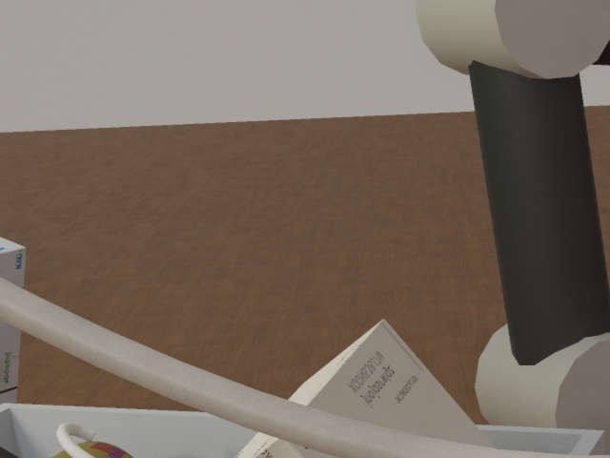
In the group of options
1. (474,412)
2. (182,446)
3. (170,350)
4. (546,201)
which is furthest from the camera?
(170,350)

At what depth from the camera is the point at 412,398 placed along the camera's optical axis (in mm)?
868

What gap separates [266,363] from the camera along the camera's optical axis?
1.93 m

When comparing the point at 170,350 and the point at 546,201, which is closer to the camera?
the point at 546,201

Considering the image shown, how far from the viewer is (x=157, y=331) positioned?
2144 millimetres

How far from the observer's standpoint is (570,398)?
1.25 m

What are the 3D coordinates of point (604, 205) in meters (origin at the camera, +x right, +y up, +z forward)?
(0.560, 0.044, 3.083)

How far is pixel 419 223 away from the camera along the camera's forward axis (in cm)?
297.2

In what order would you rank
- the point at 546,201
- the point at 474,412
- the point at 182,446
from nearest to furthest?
the point at 182,446
the point at 546,201
the point at 474,412

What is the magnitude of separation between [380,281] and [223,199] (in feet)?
3.53

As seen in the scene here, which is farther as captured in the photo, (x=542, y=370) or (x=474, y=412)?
(x=474, y=412)

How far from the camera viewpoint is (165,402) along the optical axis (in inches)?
69.81

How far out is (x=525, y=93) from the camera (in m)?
1.23

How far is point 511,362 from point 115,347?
0.89m

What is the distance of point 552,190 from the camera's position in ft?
4.09

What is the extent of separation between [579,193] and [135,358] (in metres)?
0.84

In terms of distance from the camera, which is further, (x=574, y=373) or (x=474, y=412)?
(x=474, y=412)

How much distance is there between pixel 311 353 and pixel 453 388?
254mm

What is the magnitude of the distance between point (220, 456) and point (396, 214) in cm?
208.7

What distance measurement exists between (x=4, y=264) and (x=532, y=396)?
0.43m

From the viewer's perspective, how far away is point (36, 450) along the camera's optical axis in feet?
3.56

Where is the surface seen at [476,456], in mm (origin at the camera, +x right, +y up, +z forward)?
(44, -59, 427)

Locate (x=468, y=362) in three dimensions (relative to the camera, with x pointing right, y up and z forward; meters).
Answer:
(0.187, -0.152, 1.887)
